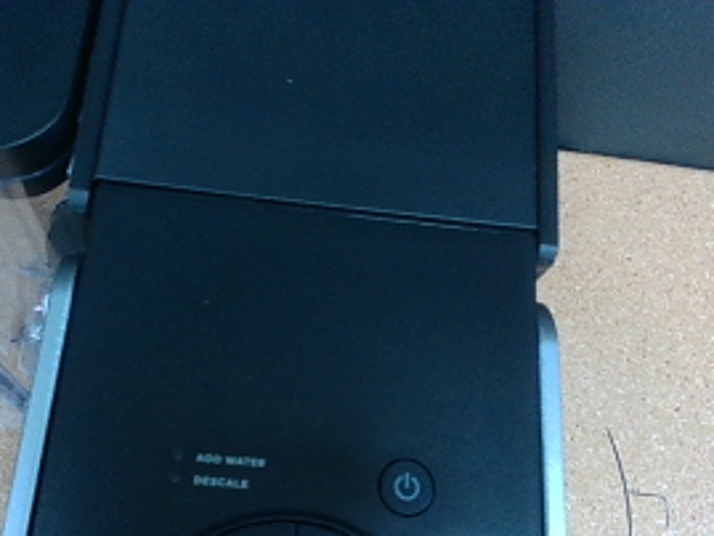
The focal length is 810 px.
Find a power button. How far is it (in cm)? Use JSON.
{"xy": [404, 481], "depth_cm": 17.8}
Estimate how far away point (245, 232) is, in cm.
19.4
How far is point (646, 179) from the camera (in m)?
0.57
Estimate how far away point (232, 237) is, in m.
0.19
